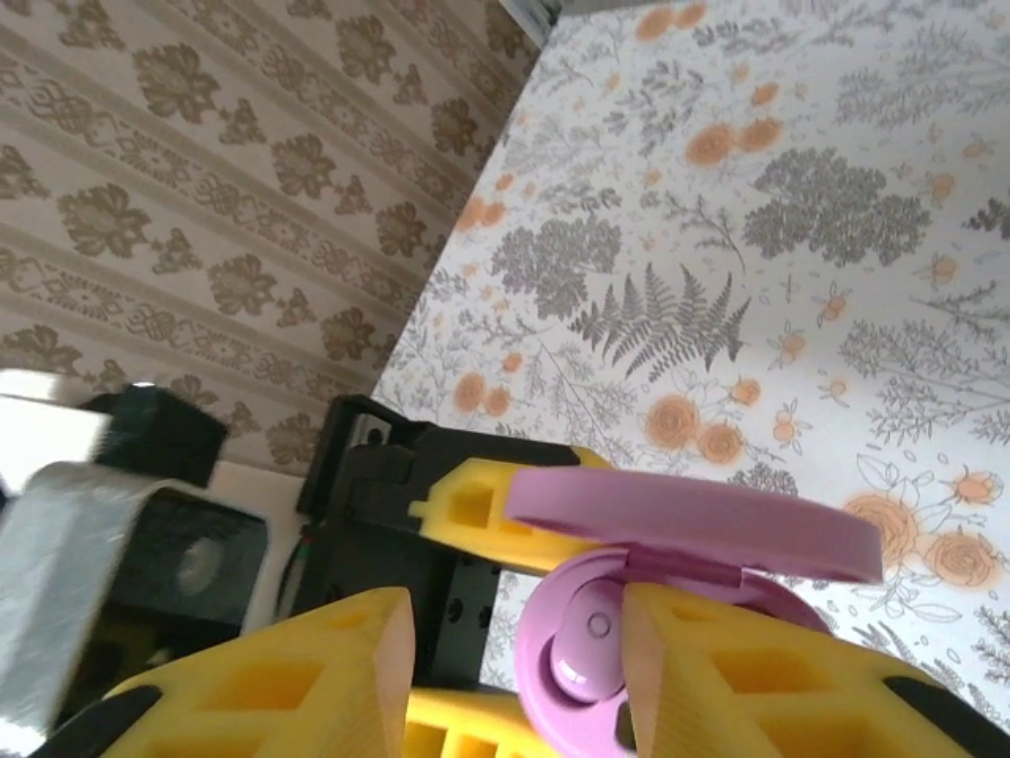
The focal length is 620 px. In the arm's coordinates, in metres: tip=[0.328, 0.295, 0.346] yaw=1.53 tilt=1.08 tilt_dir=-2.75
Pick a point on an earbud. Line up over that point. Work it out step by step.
Earbud: pixel (587, 671)
Spot straight below the gripper: (598, 625)
Error right in the image ≈ -0.004 m
Error up in the image ≈ -0.007 m
Image right, in the arm's axes = (cos(yaw), sin(yaw)) = (cos(1.53), sin(1.53)) = (0.041, 0.999)
Image up, in the arm's axes = (-sin(yaw), cos(yaw)) = (-0.999, 0.041)
Move = error right × image right + error up × image up = -0.004 × (0.041, 0.999) + (-0.007) × (-0.999, 0.041) = (0.007, -0.004) m
Target = tip + move = (0.328, 0.295) + (0.007, -0.004) = (0.335, 0.291) m
Length of the move = √(0.007² + (-0.004)²) = 0.008 m
Lined up before the move (within 0.02 m)? 0.008 < 0.02, so yes
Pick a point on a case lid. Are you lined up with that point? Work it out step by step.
Case lid: pixel (717, 521)
Spot straight below the gripper: (598, 625)
Error right in the image ≈ 0.031 m
Error up in the image ≈ 0.009 m
Image right, in the arm's axes = (cos(yaw), sin(yaw)) = (cos(1.53), sin(1.53)) = (0.041, 0.999)
Image up, in the arm's axes = (-sin(yaw), cos(yaw)) = (-0.999, 0.041)
Move = error right × image right + error up × image up = 0.031 × (0.041, 0.999) + 0.009 × (-0.999, 0.041) = (-0.008, 0.031) m
Target = tip + move = (0.328, 0.295) + (-0.008, 0.031) = (0.320, 0.326) m
Length of the move = √((-0.008)² + 0.031²) = 0.032 m
Lined up (within 0.02 m)? 0.032 ≥ 0.02, so no
